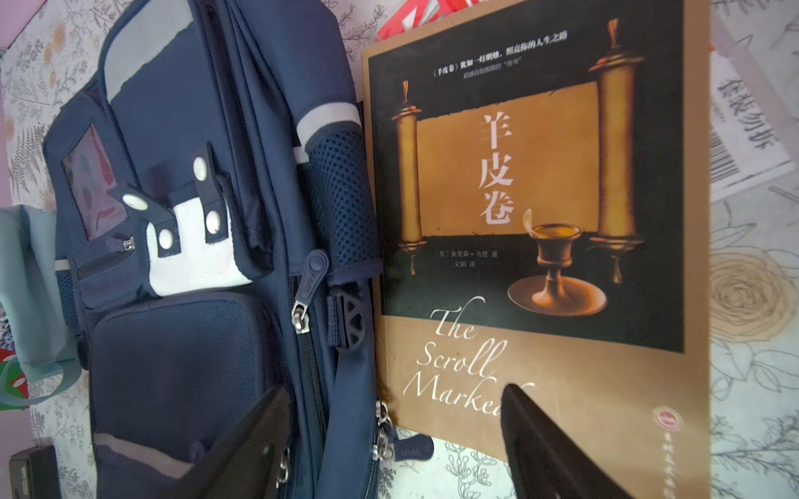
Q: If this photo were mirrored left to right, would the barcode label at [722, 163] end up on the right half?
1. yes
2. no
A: 2
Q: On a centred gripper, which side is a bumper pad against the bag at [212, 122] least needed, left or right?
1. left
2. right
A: 2
